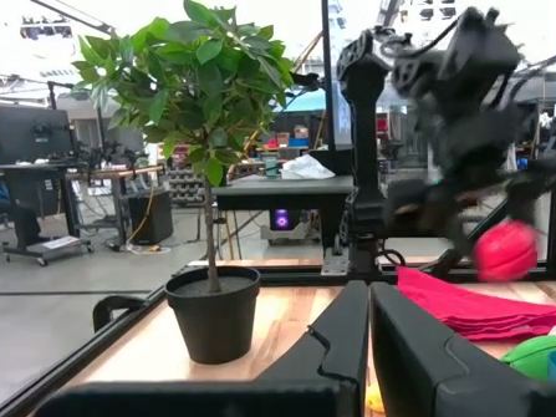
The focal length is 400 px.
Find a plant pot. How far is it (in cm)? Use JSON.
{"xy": [213, 315], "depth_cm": 49.2}
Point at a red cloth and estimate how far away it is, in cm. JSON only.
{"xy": [486, 318], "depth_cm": 57.5}
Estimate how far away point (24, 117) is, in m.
3.721
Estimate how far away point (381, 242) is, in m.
0.786
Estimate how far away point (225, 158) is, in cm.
49.0
